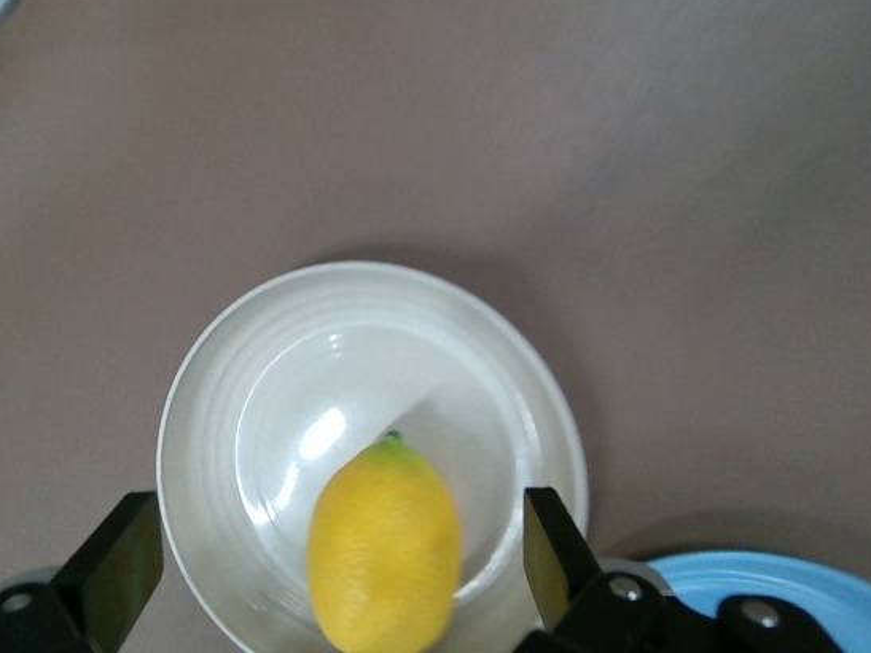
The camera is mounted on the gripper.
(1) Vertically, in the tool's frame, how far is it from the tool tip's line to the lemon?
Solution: That's 41 mm down, gripper frame.
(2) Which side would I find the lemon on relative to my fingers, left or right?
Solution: The lemon? right.
